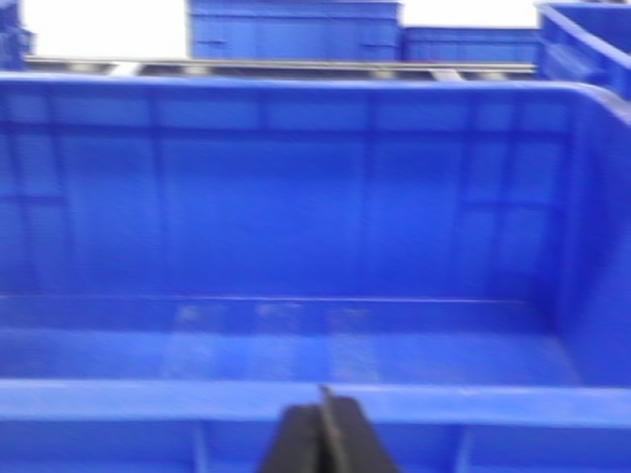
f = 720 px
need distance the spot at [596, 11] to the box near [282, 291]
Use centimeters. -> 47.7
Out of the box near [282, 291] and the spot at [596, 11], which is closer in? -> box near [282, 291]
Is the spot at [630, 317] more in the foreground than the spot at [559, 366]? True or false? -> True
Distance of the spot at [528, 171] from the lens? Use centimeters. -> 48.2
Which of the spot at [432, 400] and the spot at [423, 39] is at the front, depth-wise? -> spot at [432, 400]
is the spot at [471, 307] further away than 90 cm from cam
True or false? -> False
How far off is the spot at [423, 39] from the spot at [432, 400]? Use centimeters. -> 171.1
